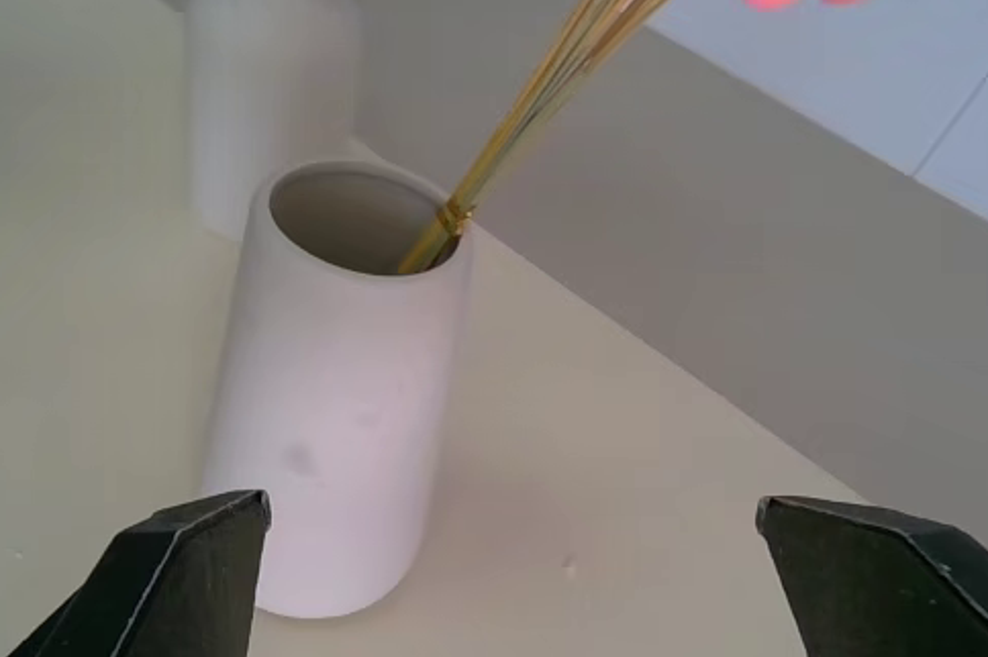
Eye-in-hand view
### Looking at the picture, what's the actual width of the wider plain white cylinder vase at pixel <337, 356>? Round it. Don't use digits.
Six centimetres

